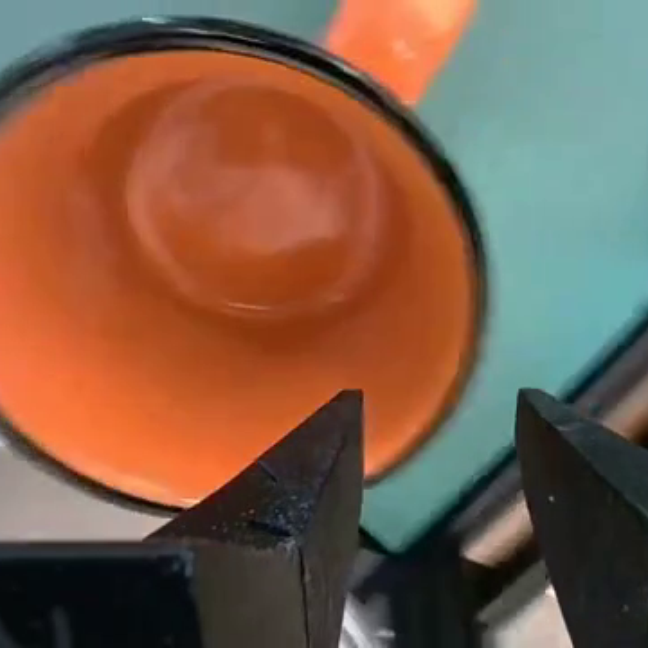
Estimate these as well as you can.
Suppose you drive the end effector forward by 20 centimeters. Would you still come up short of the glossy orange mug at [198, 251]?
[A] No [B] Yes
A

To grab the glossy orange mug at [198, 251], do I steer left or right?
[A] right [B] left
B

